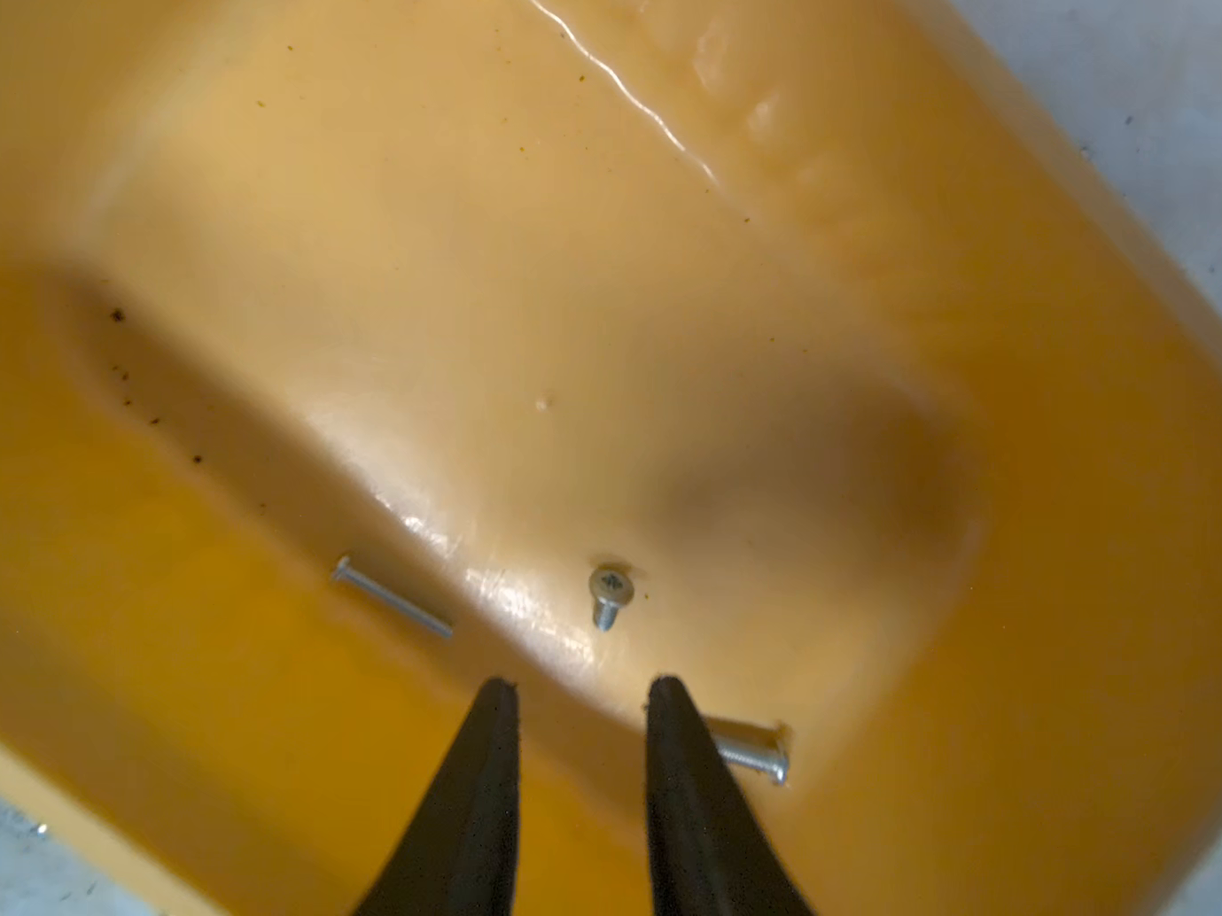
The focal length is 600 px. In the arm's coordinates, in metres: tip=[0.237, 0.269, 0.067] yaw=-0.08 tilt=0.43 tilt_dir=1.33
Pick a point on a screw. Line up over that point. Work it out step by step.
Screw: pixel (608, 586)
Spot straight below the gripper: (536, 581)
Gap right in the picture ~ 0.018 m
Gap up in the picture ~ -0.002 m
Picture right, in the arm's axes = (cos(yaw), sin(yaw)) = (cos(-0.08), sin(-0.08)) = (0.997, -0.080)
Picture up, in the arm's axes = (-sin(yaw), cos(yaw)) = (0.080, 0.997)
Move = gap right * picture right + gap up * picture up = 0.018 * (0.997, -0.080) + (-0.002) * (0.080, 0.997) = (0.018, -0.003) m
New position = tip + move = (0.237, 0.269) + (0.018, -0.003) = (0.255, 0.266) m
Distance to move = sqrt(0.018**2 + (-0.003)**2) = 0.018 m
Lined up before moving (within 0.02 m)? 0.018 < 0.02, so yes
